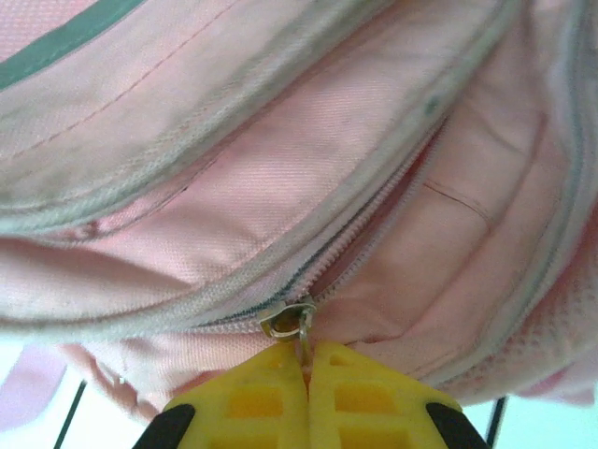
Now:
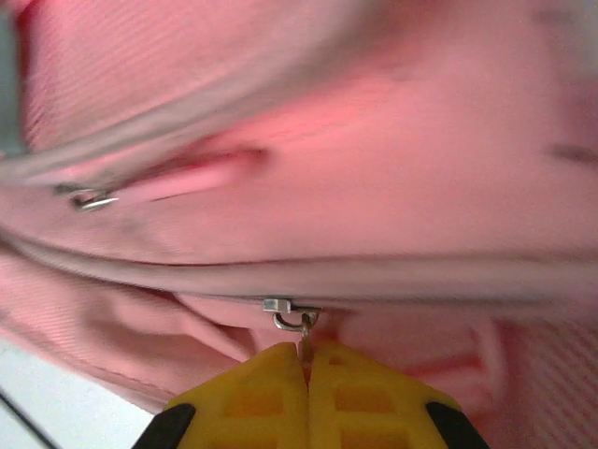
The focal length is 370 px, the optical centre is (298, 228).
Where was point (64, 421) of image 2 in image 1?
out of view
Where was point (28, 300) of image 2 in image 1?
out of view
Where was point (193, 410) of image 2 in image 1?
on the gripper
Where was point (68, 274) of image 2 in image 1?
out of view
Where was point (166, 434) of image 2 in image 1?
on the gripper
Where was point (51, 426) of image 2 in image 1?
out of view
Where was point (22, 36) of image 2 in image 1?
out of view
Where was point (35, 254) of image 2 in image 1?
out of view
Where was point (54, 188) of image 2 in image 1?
out of view
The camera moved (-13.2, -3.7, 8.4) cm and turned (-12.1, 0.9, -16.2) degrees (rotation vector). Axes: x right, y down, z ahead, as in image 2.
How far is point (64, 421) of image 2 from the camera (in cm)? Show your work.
Match in image 1: out of view, so can't triangulate
Depth by eye ≈ 14.2 cm
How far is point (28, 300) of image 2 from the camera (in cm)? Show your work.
Match in image 1: out of view, so can't triangulate
Depth by eye ≈ 12.2 cm
